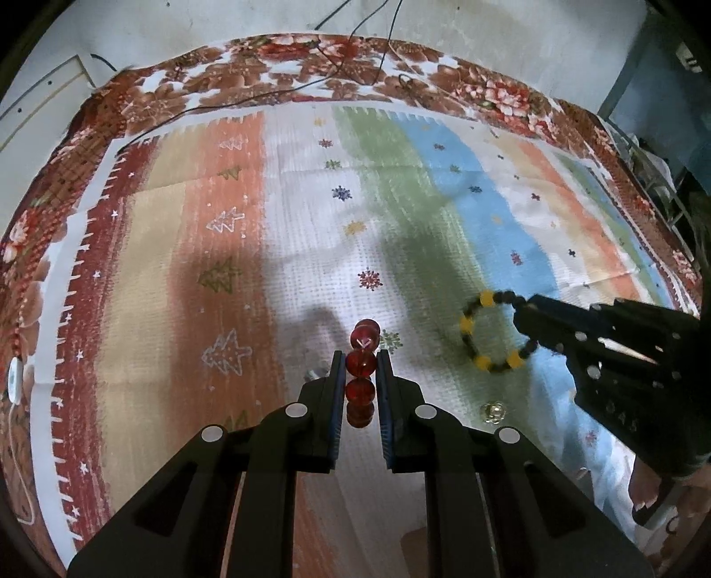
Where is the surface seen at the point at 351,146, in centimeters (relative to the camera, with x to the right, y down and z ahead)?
(-1.1, -20.6, 34.4)

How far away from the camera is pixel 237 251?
0.234 m

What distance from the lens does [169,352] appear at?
0.589 feet

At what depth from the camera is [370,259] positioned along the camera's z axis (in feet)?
0.835

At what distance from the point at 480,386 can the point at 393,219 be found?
0.190 meters

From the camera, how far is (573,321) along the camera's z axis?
11.6cm

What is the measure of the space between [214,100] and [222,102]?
2.3 centimetres

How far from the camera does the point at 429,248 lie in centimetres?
27.7

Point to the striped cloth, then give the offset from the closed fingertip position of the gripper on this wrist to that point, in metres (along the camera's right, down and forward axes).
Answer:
(311,187), offset (-0.054, -0.155, 0.159)

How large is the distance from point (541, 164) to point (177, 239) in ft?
2.270

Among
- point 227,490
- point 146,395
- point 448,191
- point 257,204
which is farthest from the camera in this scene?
point 448,191

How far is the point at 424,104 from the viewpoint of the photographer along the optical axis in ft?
1.590

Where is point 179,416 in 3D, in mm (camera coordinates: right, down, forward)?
(-136, 92, 158)

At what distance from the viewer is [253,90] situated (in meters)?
0.401

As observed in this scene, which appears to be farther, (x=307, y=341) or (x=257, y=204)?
(x=257, y=204)

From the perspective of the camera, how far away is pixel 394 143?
368mm

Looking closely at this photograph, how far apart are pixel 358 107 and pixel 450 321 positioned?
0.408m

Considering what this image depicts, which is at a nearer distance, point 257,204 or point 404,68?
point 257,204
